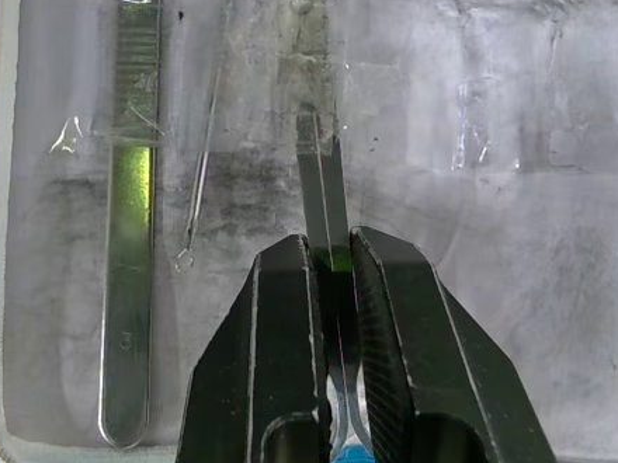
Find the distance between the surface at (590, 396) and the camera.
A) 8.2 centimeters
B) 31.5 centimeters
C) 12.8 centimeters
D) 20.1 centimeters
C
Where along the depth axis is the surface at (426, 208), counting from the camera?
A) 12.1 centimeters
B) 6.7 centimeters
A
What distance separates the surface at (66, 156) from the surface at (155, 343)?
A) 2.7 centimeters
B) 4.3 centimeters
B
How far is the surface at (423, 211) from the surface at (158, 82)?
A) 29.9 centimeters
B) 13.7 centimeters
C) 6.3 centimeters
C
